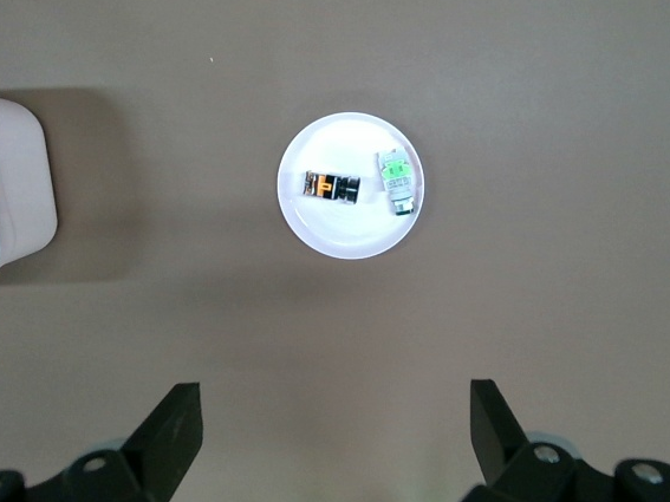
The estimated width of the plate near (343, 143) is 0.183 meters.
